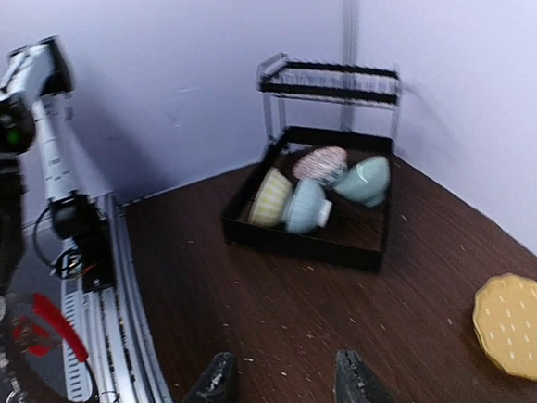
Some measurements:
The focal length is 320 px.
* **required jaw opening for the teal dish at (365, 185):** 3.9 in
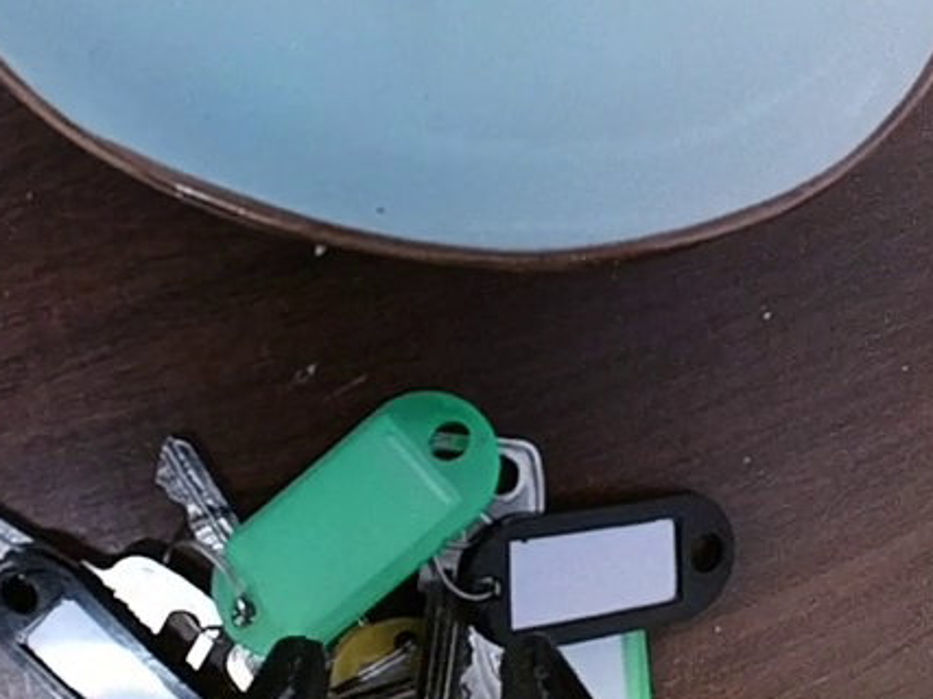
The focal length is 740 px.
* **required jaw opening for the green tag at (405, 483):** 0.8 in
